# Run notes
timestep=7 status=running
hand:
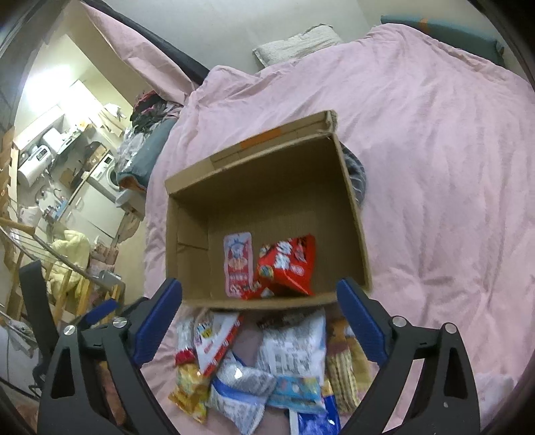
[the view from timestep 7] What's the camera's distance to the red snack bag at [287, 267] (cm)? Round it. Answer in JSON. {"result_cm": 24}
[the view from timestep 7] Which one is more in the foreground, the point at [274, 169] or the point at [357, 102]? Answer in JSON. {"result": "point at [274, 169]"}
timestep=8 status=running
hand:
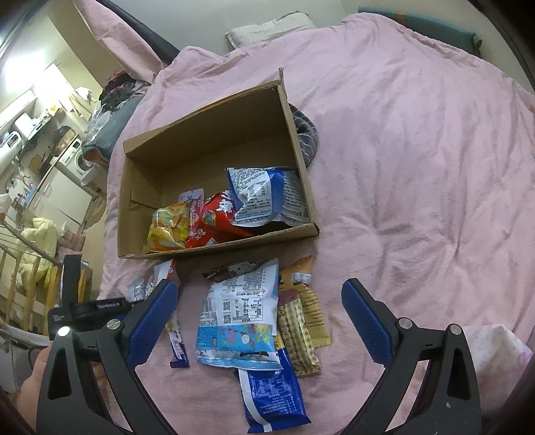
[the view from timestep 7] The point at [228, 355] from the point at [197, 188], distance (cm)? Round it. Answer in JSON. {"result_cm": 25}
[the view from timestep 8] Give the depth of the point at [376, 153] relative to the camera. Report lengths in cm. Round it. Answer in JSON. {"result_cm": 26}
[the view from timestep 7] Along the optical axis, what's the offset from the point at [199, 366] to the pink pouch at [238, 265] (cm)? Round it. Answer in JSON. {"result_cm": 12}
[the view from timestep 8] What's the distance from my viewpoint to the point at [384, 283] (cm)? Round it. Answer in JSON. {"result_cm": 18}
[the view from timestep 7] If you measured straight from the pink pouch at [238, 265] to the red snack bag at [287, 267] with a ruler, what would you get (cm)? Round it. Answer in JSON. {"result_cm": 13}
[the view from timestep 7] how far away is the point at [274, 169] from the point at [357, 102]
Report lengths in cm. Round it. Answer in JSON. {"result_cm": 37}
